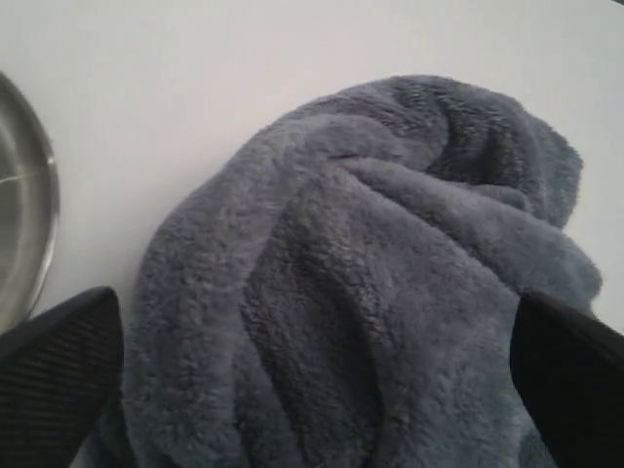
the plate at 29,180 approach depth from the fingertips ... 15.5 centimetres.
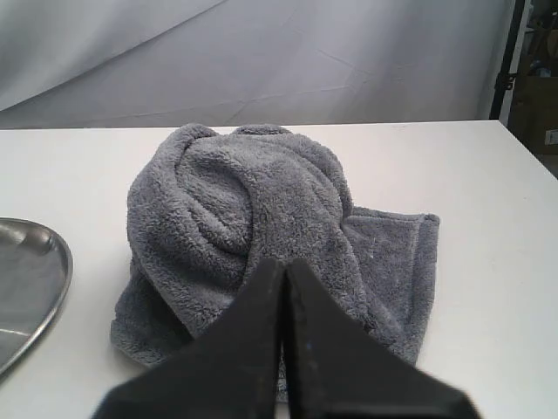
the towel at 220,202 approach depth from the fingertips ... 19.9 centimetres.
